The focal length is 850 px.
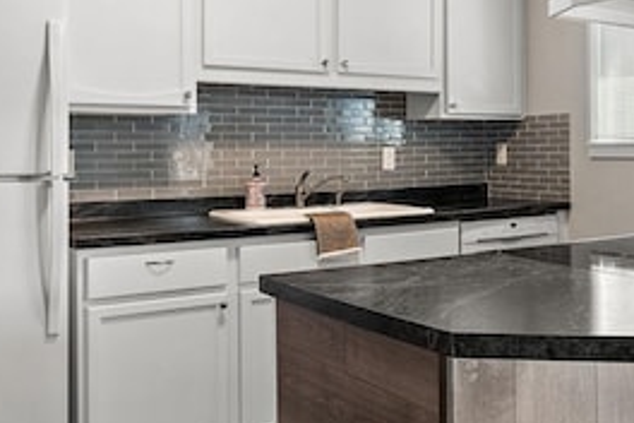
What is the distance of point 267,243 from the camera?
336 centimetres

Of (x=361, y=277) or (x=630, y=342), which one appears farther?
(x=361, y=277)

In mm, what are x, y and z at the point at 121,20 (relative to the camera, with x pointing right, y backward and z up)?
(-736, -3321, 736)

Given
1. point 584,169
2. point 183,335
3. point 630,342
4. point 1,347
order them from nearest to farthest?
point 630,342
point 1,347
point 183,335
point 584,169

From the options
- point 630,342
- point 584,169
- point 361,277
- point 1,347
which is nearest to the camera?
point 630,342

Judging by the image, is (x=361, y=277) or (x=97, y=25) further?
(x=97, y=25)

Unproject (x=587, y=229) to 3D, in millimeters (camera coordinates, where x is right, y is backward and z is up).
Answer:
(1306, -3986, -88)

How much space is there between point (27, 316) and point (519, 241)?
2251mm

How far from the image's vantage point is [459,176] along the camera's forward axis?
458 cm

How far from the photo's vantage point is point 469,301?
1.51m

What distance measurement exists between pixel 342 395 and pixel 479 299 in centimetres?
34

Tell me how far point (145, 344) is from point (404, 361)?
6.16 ft

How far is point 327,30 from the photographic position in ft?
12.3

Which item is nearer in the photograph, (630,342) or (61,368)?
(630,342)

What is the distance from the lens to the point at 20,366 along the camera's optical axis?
277cm

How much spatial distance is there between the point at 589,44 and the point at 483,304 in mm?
2812

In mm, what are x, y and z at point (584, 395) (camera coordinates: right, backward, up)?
(470, -1467, -321)

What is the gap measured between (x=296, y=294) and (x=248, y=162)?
7.68ft

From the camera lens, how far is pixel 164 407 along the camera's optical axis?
322 centimetres

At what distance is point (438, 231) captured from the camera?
148 inches

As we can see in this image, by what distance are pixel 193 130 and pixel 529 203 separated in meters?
1.70

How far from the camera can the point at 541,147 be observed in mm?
4291

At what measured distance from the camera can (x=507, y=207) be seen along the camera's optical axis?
3973 millimetres
